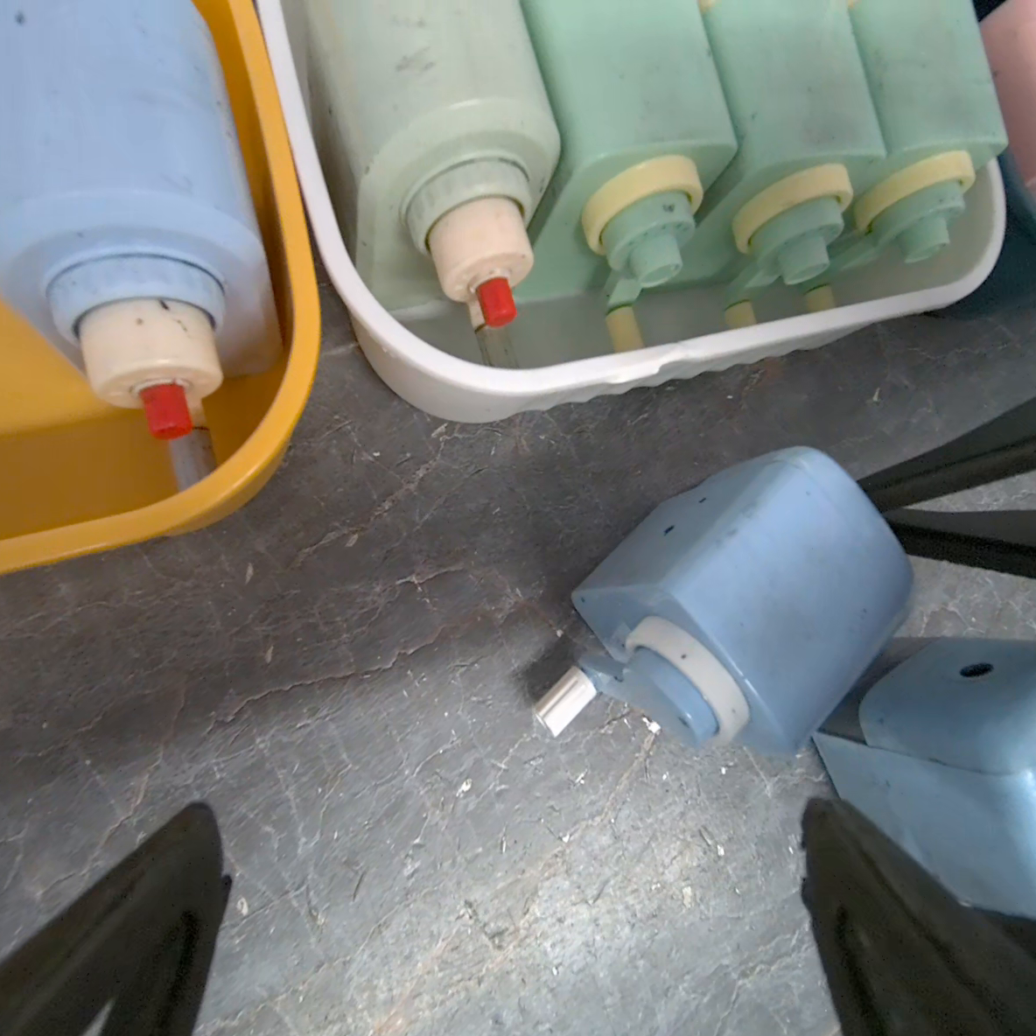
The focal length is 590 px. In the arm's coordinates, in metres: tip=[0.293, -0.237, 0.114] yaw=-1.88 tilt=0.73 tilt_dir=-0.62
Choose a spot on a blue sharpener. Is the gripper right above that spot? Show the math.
Blue sharpener: at (750, 601)
Going straight down, the gripper lands at: (421, 743)
Offset right in the picture ~ 0.070 m
Offset up in the picture ~ 0.039 m
Picture right, in the arm's axes = (cos(yaw), sin(yaw)) = (cos(-1.88), sin(-1.88)) = (-0.304, -0.953)
Picture up, in the arm's axes = (-sin(yaw), cos(yaw)) = (0.953, -0.304)
Move = offset right * picture right + offset up * picture up = 0.070 * (-0.304, -0.953) + 0.039 * (0.953, -0.304) = (0.016, -0.079) m
Target = tip + move = (0.293, -0.237) + (0.016, -0.079) = (0.309, -0.316) m
Distance to move = sqrt(0.016**2 + (-0.079)**2) = 0.081 m
Lined up (within 0.02 m)? 0.081 >= 0.02, so no
